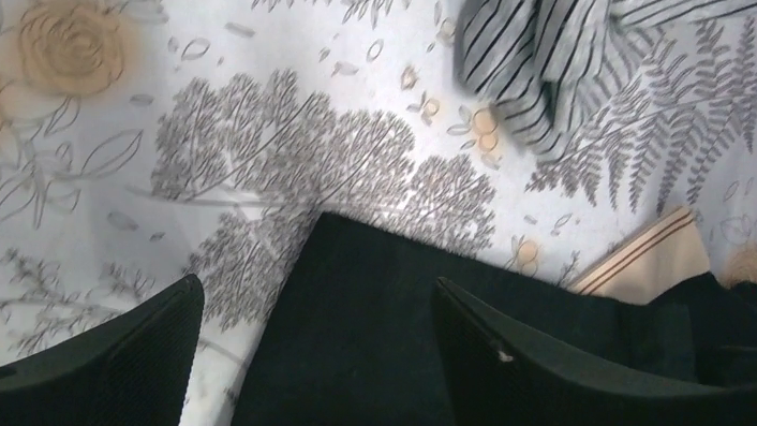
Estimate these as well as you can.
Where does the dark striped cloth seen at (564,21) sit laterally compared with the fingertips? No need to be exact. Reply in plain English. The left-right offset of the dark striped cloth with respect to the end effector is 8 centimetres right.
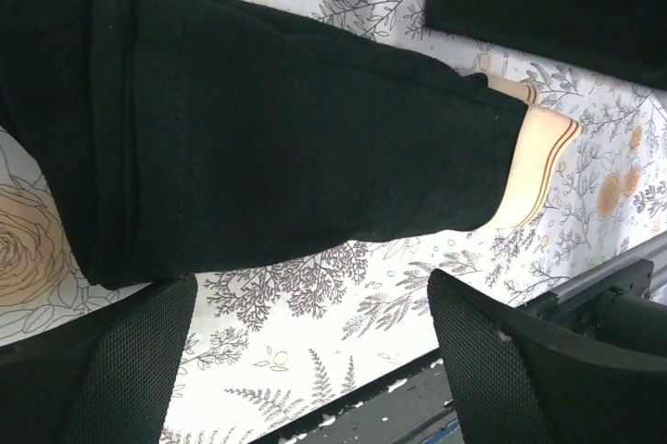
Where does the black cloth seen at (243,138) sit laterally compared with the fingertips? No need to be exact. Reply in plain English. The left-right offset of the black cloth seen at (243,138) with respect to the end effector is 2 centimetres left.
